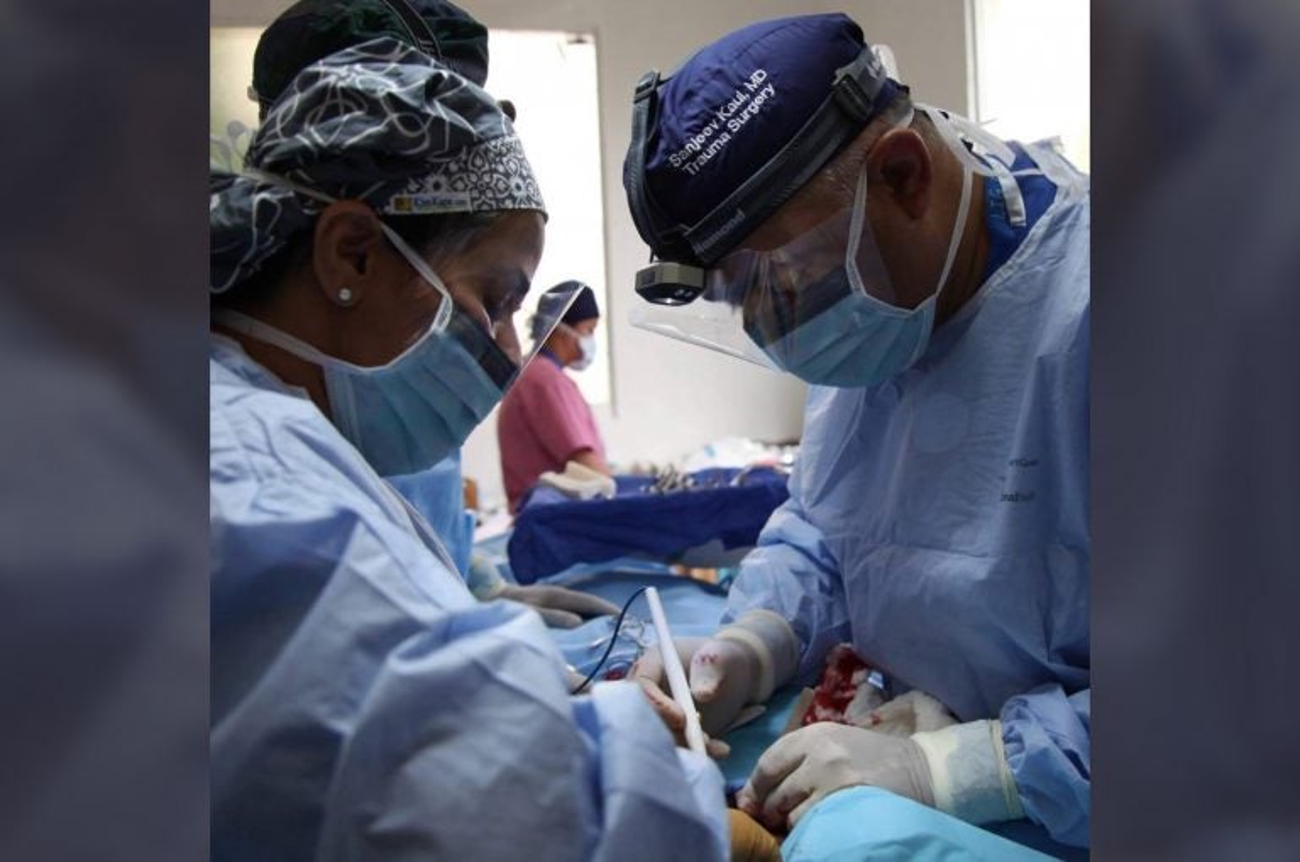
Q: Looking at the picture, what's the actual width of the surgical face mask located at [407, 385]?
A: 148 mm.
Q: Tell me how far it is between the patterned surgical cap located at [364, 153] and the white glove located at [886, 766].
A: 589 mm.
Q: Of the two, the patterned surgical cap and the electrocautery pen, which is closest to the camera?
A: The patterned surgical cap.
